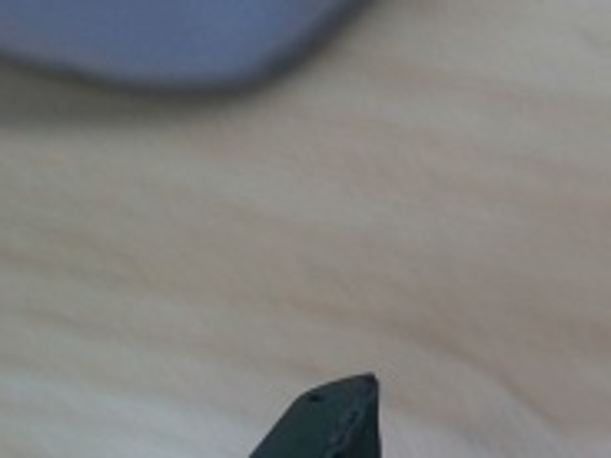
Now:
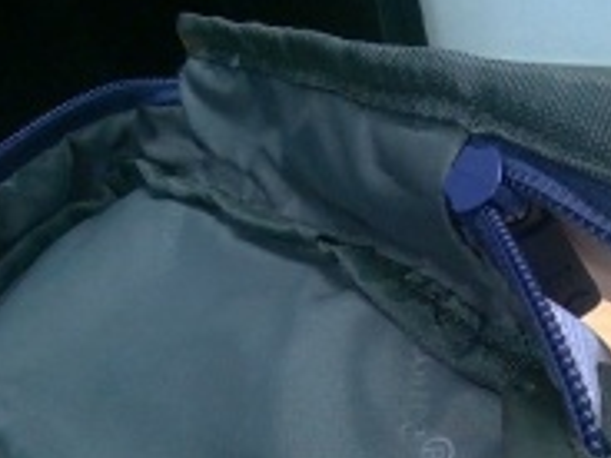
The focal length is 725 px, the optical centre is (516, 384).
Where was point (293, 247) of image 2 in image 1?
out of view
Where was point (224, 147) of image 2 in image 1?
out of view
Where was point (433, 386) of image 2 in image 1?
out of view
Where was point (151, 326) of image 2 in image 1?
out of view
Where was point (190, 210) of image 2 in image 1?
out of view
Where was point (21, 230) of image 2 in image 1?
out of view
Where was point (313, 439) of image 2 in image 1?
out of view
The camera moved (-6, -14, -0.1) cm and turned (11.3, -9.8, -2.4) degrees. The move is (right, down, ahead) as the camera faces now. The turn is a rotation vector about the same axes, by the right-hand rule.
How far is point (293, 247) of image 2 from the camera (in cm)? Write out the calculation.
Match in image 1: out of view, so can't triangulate
Depth ≈ 20.3 cm
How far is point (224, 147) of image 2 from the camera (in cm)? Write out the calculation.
Match in image 1: out of view, so can't triangulate
Depth ≈ 20.5 cm
